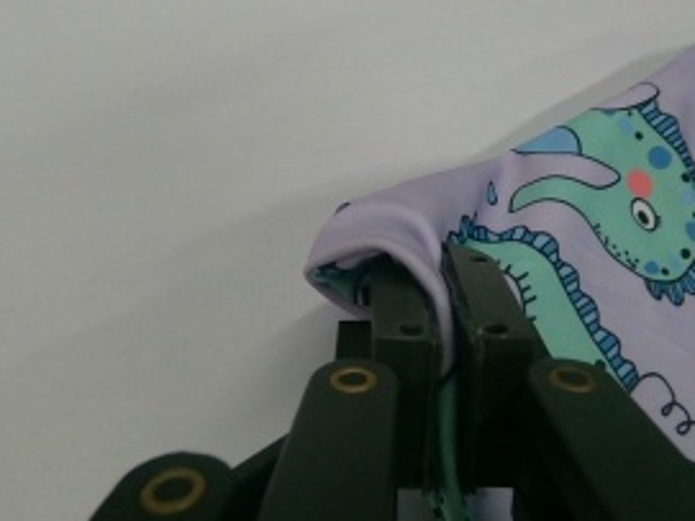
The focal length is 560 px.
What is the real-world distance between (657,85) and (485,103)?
0.052m

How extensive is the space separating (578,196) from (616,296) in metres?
0.028

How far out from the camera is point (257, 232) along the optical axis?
14.4 centimetres

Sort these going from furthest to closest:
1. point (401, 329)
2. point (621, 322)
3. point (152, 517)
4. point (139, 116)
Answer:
point (139, 116) > point (621, 322) > point (401, 329) > point (152, 517)

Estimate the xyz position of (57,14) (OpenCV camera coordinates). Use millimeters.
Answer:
(-86, -74, 168)

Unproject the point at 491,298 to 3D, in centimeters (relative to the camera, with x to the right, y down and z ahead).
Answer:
(2.2, 0.6, 8.3)

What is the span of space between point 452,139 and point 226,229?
7.2 centimetres

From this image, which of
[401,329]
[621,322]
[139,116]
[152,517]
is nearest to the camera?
[152,517]

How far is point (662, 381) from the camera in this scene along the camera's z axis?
0.375 ft

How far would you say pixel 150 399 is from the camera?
123 mm

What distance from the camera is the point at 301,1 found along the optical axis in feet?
0.601

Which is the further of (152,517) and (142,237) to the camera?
(142,237)

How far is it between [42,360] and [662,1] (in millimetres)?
241

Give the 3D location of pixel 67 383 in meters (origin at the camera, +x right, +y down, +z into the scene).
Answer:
(-0.061, 0.027, 0.123)

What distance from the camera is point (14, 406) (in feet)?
0.391

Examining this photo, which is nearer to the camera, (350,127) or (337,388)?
(337,388)

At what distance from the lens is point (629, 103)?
16.0 centimetres

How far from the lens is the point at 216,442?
4.76 inches

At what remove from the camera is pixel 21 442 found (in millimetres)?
116

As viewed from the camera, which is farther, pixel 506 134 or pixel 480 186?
pixel 506 134

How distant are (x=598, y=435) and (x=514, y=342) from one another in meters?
0.017

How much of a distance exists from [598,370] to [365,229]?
0.138ft

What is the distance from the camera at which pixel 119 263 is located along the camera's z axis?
0.446 feet
